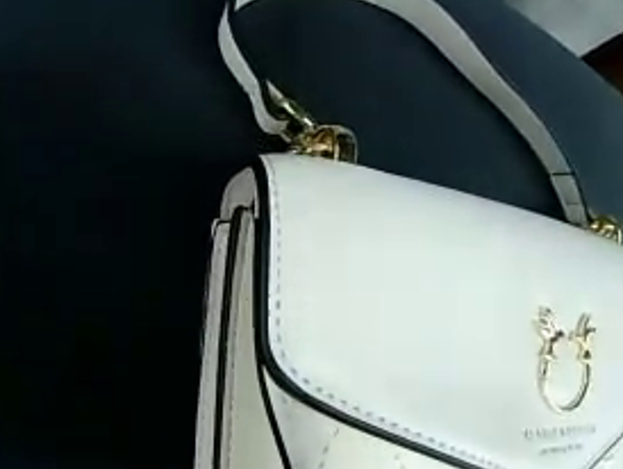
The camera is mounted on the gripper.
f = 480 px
At what distance from the camera does the spot at pixel column 23, row 435 appear? Use a full sentence. Relative to the camera, the spot at pixel column 23, row 435 sits at a depth of 4.6 inches.
depth check: the gold clasp at pixel column 569, row 356 vs the spot at pixel column 460, row 424, which is farther
Use a full sentence. Seen from the camera, of the gold clasp at pixel column 569, row 356 and the spot at pixel column 460, row 424 the further one is the gold clasp at pixel column 569, row 356.
What distance is there between the spot at pixel column 460, row 424 and the gold clasp at pixel column 569, row 356? Use a full sentence. In the real scene, the spot at pixel column 460, row 424 and the gold clasp at pixel column 569, row 356 are separated by 2.0 inches, point to point.
how far is it the spot at pixel column 362, row 269 to the spot at pixel column 1, row 160
Use a full sentence. The spot at pixel column 362, row 269 and the spot at pixel column 1, row 160 sit about 4.6 inches from each other.
Quick one: the spot at pixel column 208, row 215 nearer the lens than the spot at pixel column 362, row 269? True or false? False.
